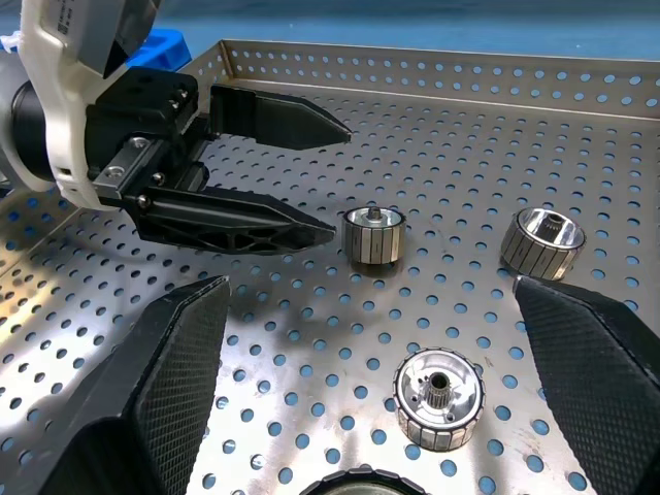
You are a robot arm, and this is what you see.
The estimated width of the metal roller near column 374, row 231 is 3.2 cm.
